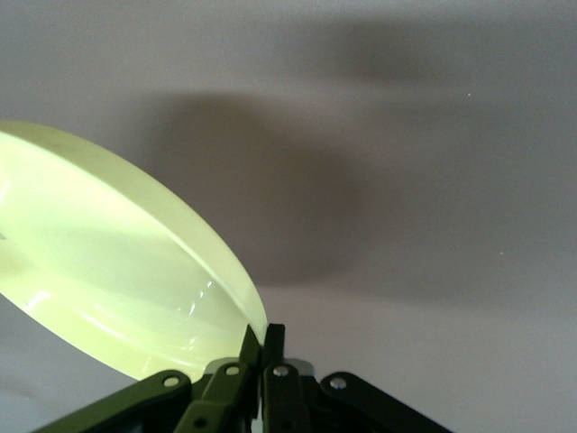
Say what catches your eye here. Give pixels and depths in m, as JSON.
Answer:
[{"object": "plate", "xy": [109, 271], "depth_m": 0.181}]

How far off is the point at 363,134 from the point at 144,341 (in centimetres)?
19.8

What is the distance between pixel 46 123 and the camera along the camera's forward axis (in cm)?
29.3

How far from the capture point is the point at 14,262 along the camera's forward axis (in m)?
0.19

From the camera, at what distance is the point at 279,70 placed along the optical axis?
23.9 cm

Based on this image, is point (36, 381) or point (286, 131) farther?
point (36, 381)

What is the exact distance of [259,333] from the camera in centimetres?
14.3

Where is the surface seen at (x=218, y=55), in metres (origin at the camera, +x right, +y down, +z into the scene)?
(-0.050, -0.113, 0.241)

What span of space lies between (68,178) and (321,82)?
0.17 m

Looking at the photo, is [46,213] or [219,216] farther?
[219,216]

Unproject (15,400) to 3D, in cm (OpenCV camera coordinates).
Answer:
(-45.8, 30.3, 57.8)

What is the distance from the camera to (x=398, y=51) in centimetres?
22.0

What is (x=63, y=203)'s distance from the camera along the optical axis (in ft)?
0.50

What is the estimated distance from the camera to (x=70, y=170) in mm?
106

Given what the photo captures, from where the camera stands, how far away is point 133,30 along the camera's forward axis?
0.24m

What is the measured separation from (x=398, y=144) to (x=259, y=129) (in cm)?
10.3

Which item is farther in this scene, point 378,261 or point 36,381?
point 36,381

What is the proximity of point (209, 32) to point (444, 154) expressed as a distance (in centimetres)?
18.3
